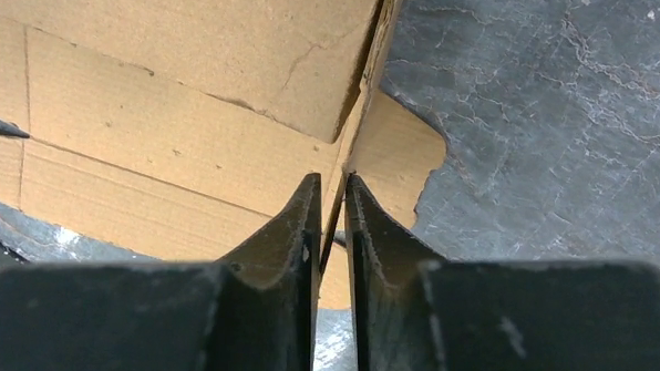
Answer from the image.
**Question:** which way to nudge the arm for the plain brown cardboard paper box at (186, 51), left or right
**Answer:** Left

